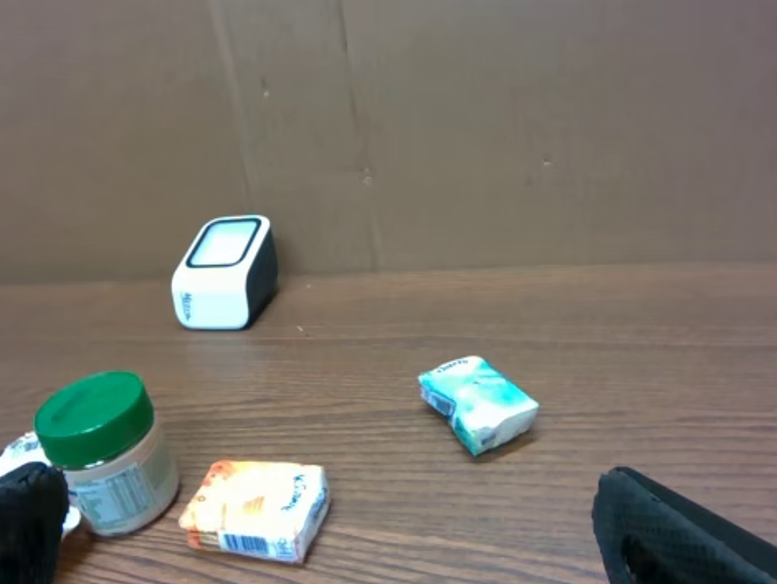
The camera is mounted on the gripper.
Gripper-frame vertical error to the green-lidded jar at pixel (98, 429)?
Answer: 12.5 cm down.
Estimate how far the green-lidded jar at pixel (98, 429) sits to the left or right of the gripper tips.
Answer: 13.9 cm left.
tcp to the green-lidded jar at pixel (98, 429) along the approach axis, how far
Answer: Approx. 17.2 cm.
